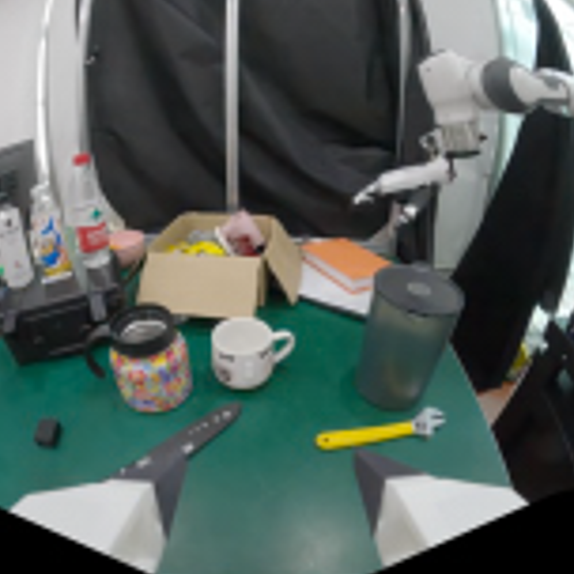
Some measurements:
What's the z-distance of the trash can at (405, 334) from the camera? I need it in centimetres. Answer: around 38.6 cm
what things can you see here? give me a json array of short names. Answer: ["cardboard box", "white mug", "colorful jar with black lid", "adjustable wrench", "dark lidded container", "orange book", "bottles", "small black block", "black case", "robot arm"]
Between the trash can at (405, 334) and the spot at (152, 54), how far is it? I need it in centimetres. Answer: around 96.4 cm
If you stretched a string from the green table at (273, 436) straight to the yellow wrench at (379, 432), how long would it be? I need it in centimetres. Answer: around 14.5 cm
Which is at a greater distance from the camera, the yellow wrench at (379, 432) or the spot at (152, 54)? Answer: the spot at (152, 54)
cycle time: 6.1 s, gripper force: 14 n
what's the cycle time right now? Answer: the cycle time is 6.1 s.
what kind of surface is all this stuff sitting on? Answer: it's all on a table with a plain green top.
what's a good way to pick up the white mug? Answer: grip it by its handle or around the body and keep it upright so it doesn't tip.
